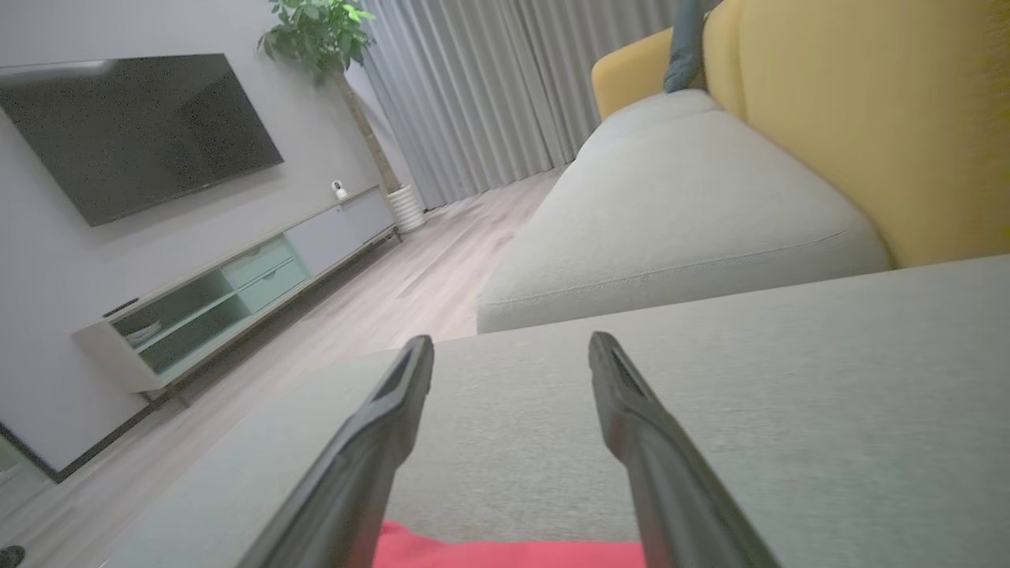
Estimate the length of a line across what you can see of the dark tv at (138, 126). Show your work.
Physical size ≈ 77.6 cm
Endpoints: (116, 59), (164, 202)
Size in the image = √((164 - 116)² + (202 - 59)²) = 151 px
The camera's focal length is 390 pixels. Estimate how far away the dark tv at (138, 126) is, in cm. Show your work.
Depth = focal length · physical size / size in the image = 390 · 77.6 / 151 = 200.4 cm
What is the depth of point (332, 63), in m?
2.99
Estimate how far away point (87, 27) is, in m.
1.79
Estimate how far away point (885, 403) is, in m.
0.19
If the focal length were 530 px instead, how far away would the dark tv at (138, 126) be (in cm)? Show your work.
Depth = focal length · physical size / size in the image = 530 · 77.6 / 151 = 272.4 cm
